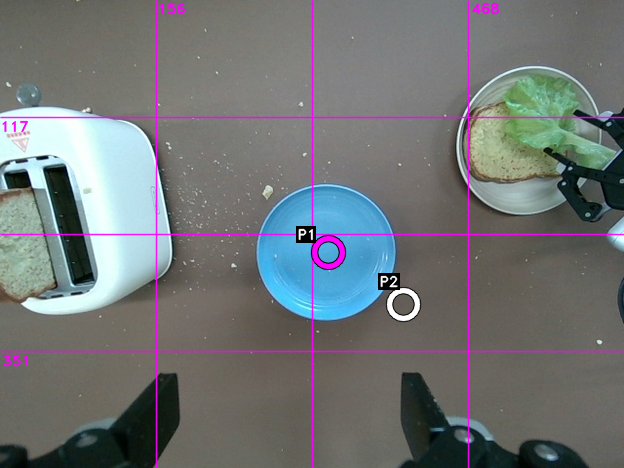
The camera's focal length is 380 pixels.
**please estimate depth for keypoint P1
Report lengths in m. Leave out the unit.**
0.558

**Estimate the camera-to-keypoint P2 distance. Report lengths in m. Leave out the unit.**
0.576

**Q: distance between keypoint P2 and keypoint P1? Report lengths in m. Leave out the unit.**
0.142

